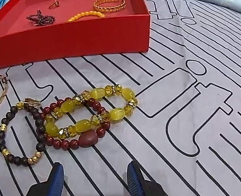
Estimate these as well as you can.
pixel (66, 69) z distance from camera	21.6 cm
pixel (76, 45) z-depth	21.4 cm
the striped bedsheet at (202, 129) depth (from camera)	16.0 cm
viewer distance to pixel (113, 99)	18.5 cm
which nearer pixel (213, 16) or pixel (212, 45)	Pixel (212, 45)
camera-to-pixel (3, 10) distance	28.0 cm
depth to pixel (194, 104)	17.8 cm
